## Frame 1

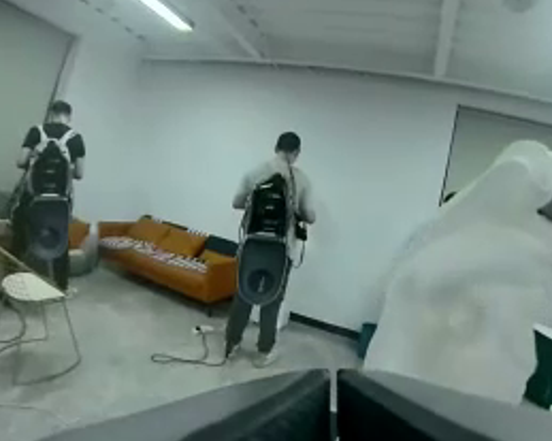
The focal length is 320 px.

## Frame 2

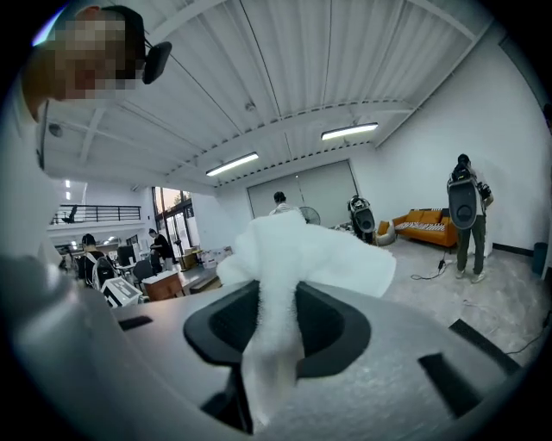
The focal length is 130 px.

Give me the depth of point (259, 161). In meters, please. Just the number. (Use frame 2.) 3.45
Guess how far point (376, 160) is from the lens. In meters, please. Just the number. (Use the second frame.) 3.28
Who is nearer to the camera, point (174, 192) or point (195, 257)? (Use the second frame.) point (195, 257)
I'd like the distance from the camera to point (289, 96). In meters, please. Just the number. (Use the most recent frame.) 1.43
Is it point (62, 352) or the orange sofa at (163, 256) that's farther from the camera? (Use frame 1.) orange sofa at (163, 256)
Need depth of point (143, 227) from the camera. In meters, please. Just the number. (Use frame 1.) 3.87
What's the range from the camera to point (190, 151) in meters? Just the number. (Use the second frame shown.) 2.05
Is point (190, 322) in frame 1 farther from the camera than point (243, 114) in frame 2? Yes
